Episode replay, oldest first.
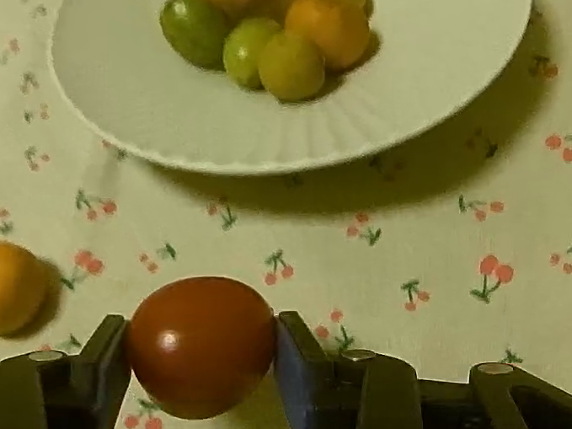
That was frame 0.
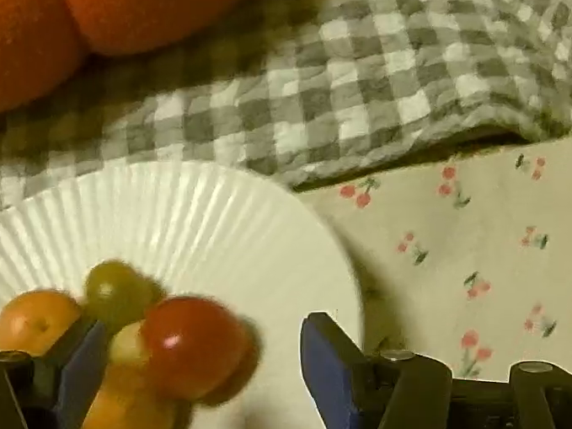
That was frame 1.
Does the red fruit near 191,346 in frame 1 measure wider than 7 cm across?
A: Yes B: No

B

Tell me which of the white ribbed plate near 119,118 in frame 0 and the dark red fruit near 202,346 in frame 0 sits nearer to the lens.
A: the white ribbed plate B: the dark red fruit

B

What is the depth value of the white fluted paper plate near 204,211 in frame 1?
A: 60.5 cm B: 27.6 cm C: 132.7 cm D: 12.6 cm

B

